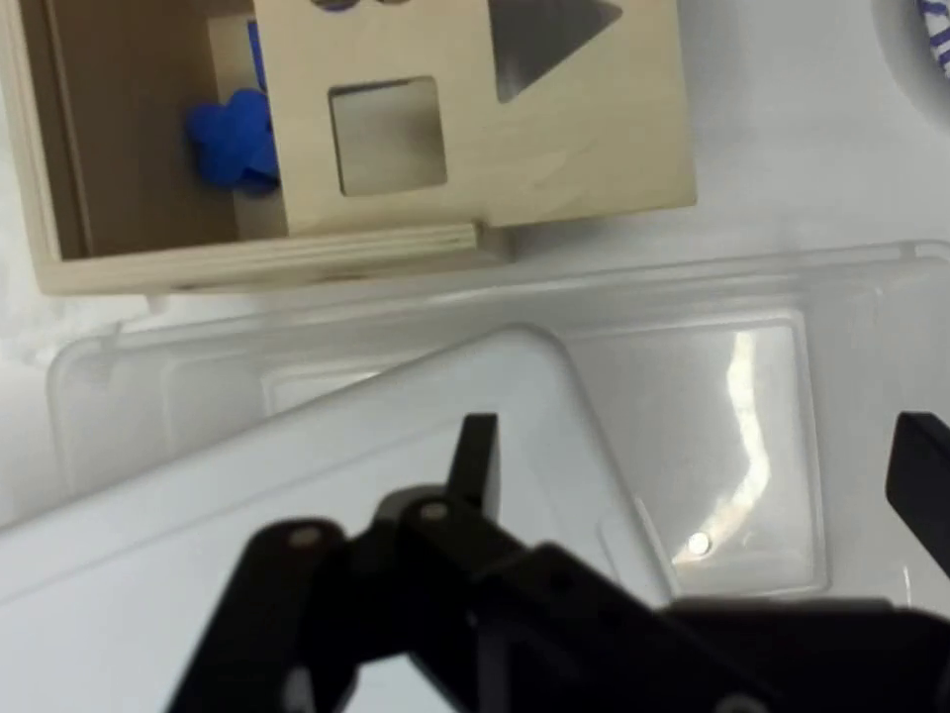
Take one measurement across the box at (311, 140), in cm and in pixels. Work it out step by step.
Actual span ~ 21.6 cm
Edge pixels: (16, 147), (687, 132)
Span in the image = sqrt((687 - 16)**2 + (147 - 132)**2) = 671 px
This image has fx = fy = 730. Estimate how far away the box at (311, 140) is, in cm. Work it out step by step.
Depth = focal length * actual span / span in the image = 730 * 21.6 / 671 = 23.5 cm
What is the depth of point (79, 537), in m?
0.236
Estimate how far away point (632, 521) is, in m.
0.254
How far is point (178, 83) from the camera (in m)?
0.311
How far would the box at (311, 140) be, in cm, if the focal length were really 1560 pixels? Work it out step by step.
Depth = focal length * actual span / span in the image = 1560 * 21.6 / 671 = 50.2 cm
